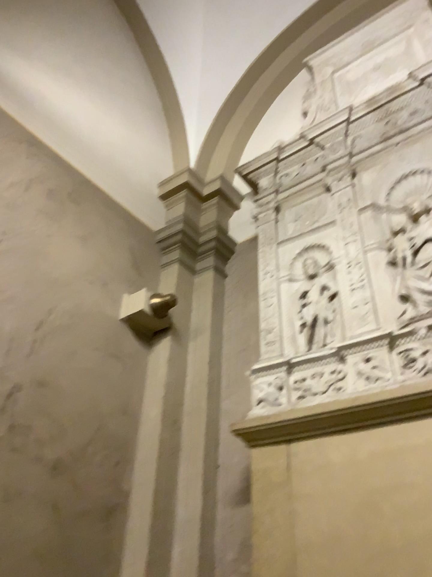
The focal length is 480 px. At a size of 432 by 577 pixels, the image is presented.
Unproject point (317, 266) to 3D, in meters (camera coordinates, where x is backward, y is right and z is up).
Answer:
(-2.98, 0.62, 0.13)

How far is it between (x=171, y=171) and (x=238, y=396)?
2130mm

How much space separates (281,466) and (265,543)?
1.14 feet

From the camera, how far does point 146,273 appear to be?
3510 millimetres

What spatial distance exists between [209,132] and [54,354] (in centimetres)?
257

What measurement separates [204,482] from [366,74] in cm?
303

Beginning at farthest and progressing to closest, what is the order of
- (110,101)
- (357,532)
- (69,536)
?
(110,101) → (69,536) → (357,532)

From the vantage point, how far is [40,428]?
7.92 ft

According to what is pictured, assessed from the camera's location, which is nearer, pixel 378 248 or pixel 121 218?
pixel 378 248

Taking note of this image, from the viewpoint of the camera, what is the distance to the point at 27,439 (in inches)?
92.0

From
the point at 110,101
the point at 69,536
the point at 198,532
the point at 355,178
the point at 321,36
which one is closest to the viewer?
the point at 69,536

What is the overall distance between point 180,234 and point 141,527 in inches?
82.3

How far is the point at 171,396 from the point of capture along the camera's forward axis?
3.02 metres

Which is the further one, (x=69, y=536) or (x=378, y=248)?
(x=378, y=248)

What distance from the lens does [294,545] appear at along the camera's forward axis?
2.17 m

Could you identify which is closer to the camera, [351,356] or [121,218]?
[351,356]

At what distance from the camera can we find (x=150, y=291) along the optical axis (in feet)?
11.2

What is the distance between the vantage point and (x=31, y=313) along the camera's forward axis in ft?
8.52

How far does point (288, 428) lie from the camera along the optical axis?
2404 millimetres

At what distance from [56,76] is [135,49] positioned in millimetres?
1314

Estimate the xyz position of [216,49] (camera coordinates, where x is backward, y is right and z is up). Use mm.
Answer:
(-4363, -8, 2139)

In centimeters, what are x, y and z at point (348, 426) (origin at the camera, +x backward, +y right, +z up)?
(-227, 62, -65)

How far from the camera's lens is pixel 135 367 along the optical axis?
3.12m
